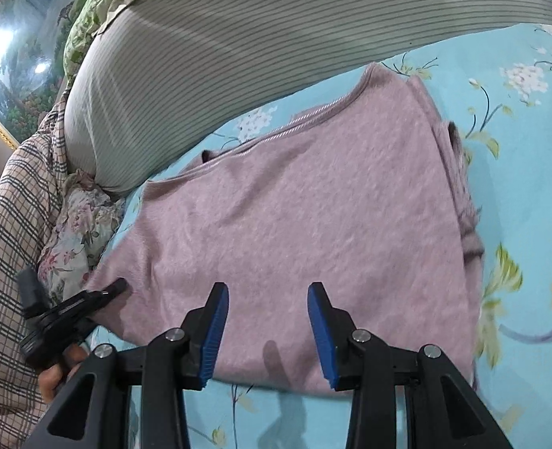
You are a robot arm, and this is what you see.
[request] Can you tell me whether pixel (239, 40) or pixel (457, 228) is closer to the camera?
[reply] Pixel (457, 228).
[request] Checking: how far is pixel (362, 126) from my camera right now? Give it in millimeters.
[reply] 216 mm.
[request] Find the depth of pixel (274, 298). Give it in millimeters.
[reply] 193 mm.
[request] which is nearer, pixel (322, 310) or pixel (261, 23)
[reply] Pixel (322, 310).
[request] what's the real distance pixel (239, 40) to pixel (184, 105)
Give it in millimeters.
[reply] 161 mm.
